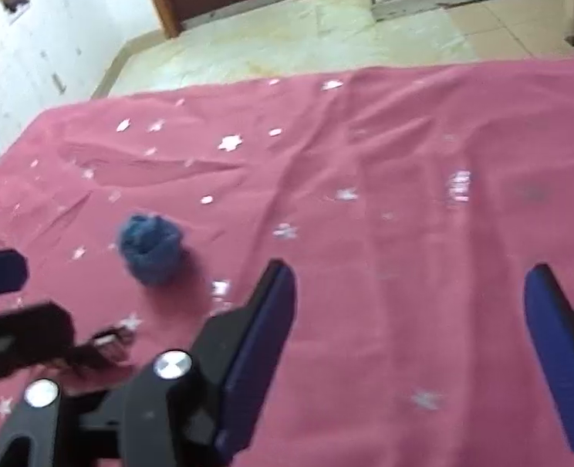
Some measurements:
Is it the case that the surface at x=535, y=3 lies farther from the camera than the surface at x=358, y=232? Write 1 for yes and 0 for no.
1
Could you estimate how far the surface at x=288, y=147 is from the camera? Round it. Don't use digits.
Twenty-seven centimetres
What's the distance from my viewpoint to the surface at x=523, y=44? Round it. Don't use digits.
One hundred fifty-three centimetres
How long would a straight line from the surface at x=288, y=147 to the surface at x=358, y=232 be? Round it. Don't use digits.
Eight centimetres
